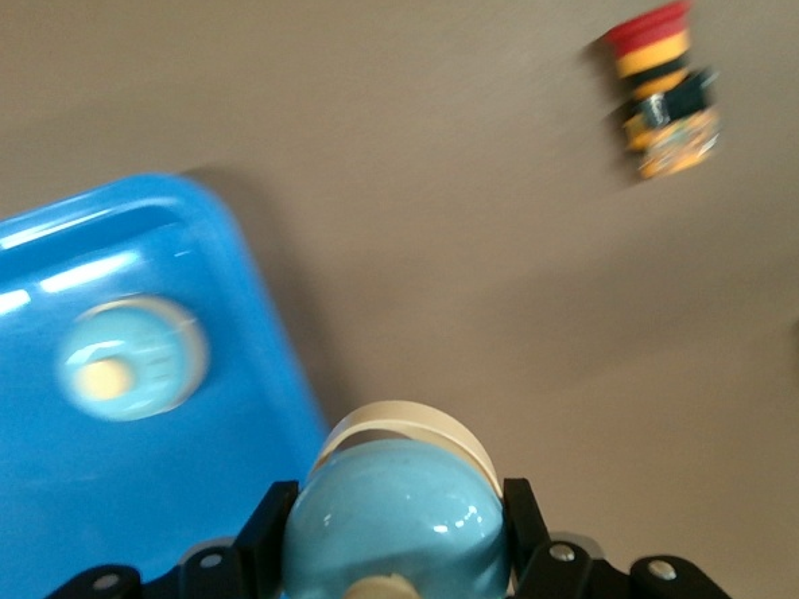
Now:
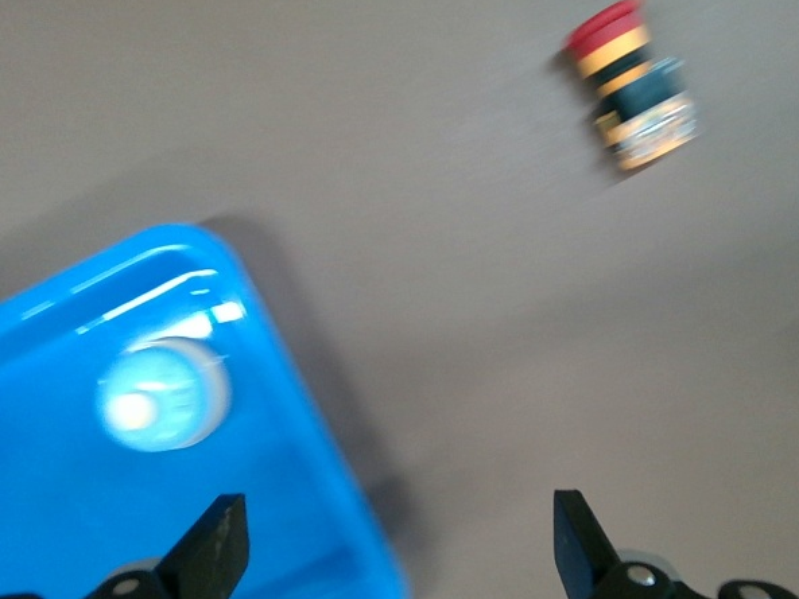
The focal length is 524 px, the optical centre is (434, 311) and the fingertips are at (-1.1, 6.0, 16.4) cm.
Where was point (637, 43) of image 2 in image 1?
[679, 50]
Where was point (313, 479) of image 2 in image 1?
[294, 448]
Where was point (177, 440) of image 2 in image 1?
[151, 408]
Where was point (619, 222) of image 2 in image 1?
[626, 226]
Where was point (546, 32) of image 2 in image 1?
[589, 17]
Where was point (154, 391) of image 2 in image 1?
[128, 358]
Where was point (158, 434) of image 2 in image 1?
[132, 403]
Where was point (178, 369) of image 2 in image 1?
[157, 335]
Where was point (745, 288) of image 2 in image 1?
[728, 301]
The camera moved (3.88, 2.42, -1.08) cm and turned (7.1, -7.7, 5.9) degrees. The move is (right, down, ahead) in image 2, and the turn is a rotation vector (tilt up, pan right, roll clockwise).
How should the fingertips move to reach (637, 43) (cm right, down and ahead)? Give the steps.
Match in image 1: (679, 50)
Lens distortion: small
Without the rotation = (679, 50) rotated by (-7.1, 7.7, -5.9) degrees = (728, 85)
Shift in x = 728 - 637 = 91 px
Pixels from centre = 728 - 434 = 294 px
Depth = (focal length · move right - pixels from centre · move ahead) / shift = (524 · 3.88 - 294 · (-1.08)) / 91 = (2033.12 - (-317.52)) / 91 = 2350.64 / 91 = 25.8 cm
Right of the camera ≈ 10.2 cm
Down from the camera ≈ -13.4 cm
Offset = (right, down, depth) - fingertips = (10.2, -13.4, 25.8) - (-1.1, 6.0, 16.4) = (11.3, -19.4, 9.4) cm
Between the fingers? no
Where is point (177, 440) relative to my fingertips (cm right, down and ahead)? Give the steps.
Match in image 1: (151, 408)
Lens distortion: small
Without the rotation = (151, 408) rotated by (-7.1, 7.7, -5.9) degrees = (243, 494)
Shift in x = 243 - 177 = 66 px
Pixels from centre = 243 - 434 = -191 px
Depth = (focal length · move right - pixels from centre · move ahead) / shift = (524 · 3.88 - (-191) · (-1.08)) / 66 = (2033.12 - 206.28) / 66 = 1826.84 / 66 = 27.7 cm
Right of the camera ≈ -13.7 cm
Down from the camera ≈ 6.9 cm
Offset = (right, down, depth) - fingertips = (-13.7, 6.9, 27.7) - (-1.1, 6.0, 16.4) = (-12.6, 0.9, 11.3) cm
Between the fingers? no
